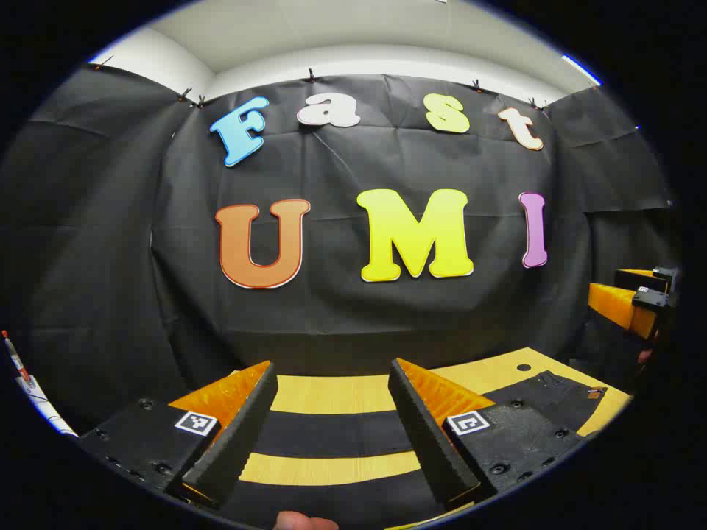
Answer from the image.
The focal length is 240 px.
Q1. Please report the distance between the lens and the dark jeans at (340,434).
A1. The distance from the camera to the dark jeans at (340,434) is 14.2 in.

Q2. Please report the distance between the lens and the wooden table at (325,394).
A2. The distance from the camera to the wooden table at (325,394) is 22.4 in.

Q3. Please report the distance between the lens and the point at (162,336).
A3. The distance from the camera to the point at (162,336) is 25.0 in.

